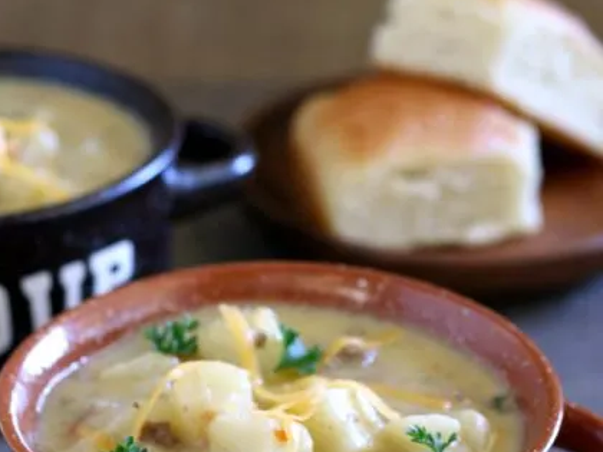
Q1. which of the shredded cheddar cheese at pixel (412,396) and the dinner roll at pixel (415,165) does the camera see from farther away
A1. The dinner roll

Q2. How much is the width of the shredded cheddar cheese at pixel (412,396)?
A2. 0.1 in

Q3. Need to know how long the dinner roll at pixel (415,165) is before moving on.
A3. 2.9 in

